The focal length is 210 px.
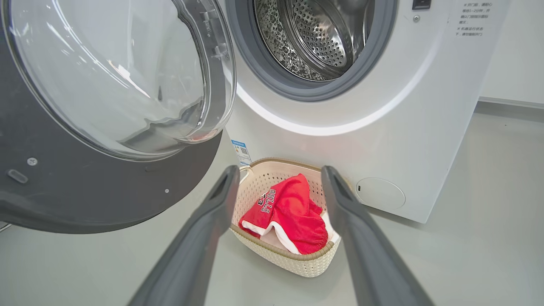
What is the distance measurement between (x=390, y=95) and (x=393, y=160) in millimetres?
130

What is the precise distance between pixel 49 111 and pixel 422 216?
0.614 metres

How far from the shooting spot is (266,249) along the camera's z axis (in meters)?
0.387

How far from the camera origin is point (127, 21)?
200mm

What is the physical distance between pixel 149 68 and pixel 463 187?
0.725m

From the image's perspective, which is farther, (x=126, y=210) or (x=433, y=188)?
(x=433, y=188)

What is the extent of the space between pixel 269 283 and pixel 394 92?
446 millimetres

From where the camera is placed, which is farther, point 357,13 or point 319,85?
point 319,85

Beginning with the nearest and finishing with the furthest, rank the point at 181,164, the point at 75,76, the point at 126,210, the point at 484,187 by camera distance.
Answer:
the point at 75,76, the point at 126,210, the point at 181,164, the point at 484,187

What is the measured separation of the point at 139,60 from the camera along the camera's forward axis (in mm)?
214

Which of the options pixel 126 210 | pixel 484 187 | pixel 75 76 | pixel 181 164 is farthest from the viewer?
pixel 484 187

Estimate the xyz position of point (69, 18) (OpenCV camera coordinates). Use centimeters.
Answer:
(-16.5, -11.0, 16.5)

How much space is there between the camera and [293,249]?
0.408 m

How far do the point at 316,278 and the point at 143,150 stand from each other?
0.411 m

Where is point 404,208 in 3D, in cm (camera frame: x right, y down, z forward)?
(30.0, 12.7, 45.6)

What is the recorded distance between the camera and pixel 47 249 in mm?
656

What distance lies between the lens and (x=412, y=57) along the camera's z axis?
0.289m

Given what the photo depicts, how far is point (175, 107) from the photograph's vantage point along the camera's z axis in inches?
10.17

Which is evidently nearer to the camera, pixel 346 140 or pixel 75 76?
pixel 75 76

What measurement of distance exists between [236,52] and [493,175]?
0.731m

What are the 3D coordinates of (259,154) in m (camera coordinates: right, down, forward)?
(-0.032, 0.009, 0.656)

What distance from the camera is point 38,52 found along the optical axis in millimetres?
157

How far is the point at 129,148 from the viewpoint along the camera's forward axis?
244 mm
